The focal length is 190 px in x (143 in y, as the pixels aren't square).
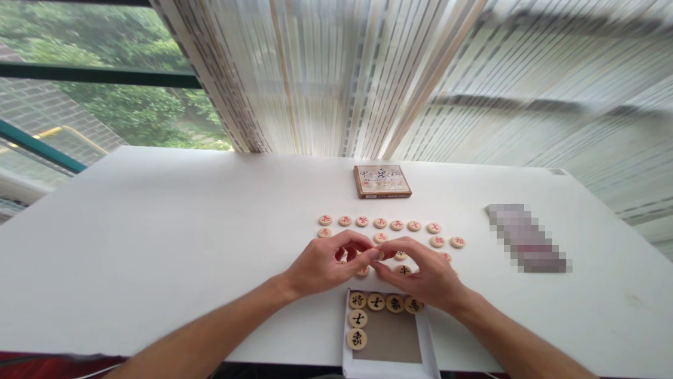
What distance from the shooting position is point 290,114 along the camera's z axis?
0.415 m

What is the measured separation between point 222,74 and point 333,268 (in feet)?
1.430

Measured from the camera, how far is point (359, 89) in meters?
0.365

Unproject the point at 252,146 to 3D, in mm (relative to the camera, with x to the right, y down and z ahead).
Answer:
(-222, -150, 503)

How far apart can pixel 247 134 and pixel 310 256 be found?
0.409m

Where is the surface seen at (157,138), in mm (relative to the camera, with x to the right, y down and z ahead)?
(-7522, -2826, 8079)

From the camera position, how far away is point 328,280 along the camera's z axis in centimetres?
22.5

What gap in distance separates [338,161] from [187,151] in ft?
1.329

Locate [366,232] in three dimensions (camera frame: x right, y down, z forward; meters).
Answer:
(0.058, 0.110, 0.354)

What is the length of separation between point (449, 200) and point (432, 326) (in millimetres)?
304

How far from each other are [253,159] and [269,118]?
146 millimetres

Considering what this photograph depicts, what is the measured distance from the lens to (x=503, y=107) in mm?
414

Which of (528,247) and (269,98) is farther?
(269,98)

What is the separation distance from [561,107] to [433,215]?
420 mm

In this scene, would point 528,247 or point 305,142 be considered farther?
point 305,142

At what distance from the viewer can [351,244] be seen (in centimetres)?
25.9

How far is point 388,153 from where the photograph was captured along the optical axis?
49.6 cm

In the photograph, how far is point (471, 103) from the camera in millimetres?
409

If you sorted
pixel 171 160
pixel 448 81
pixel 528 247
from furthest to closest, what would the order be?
pixel 171 160, pixel 448 81, pixel 528 247

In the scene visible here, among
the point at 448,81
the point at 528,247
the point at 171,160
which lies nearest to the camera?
the point at 528,247

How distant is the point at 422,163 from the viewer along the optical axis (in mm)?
575

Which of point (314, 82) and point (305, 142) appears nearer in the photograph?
point (314, 82)

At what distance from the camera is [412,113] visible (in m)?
0.383
